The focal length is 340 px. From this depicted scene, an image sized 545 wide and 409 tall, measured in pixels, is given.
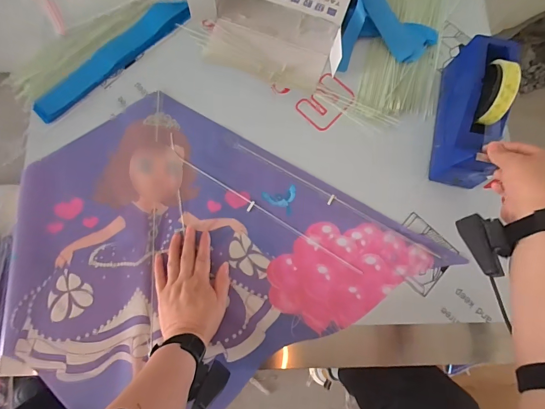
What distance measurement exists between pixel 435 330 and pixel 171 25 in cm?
71.6

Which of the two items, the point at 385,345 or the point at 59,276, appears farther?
the point at 385,345

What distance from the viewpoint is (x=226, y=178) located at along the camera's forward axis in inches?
21.15

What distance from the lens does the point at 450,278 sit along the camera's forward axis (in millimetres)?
513

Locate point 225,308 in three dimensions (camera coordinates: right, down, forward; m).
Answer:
(-0.067, 0.148, 0.477)

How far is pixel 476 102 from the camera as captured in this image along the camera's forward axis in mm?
482

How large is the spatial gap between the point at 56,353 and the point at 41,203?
0.715 ft

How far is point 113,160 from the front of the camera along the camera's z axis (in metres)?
0.532

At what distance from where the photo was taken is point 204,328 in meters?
0.450

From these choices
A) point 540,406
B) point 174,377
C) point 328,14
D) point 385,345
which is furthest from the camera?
point 385,345

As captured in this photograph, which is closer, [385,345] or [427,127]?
[427,127]

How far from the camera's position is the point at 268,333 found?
1.593 ft

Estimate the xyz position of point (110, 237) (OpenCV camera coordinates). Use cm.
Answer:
(-24.8, 5.1, 51.0)

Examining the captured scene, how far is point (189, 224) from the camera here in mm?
517

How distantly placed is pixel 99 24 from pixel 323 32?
394 millimetres

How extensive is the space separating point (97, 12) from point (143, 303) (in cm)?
51.3

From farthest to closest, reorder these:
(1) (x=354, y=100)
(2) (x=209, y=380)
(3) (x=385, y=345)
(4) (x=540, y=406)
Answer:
(3) (x=385, y=345) > (1) (x=354, y=100) > (2) (x=209, y=380) > (4) (x=540, y=406)

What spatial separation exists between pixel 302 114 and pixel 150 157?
261mm

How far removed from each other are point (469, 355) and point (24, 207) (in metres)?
0.744

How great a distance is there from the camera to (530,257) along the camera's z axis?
346 mm

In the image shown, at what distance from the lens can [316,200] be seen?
53.4cm

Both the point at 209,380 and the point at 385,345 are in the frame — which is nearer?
the point at 209,380

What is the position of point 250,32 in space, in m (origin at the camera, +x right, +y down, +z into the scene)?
(-0.039, -0.297, 0.588)
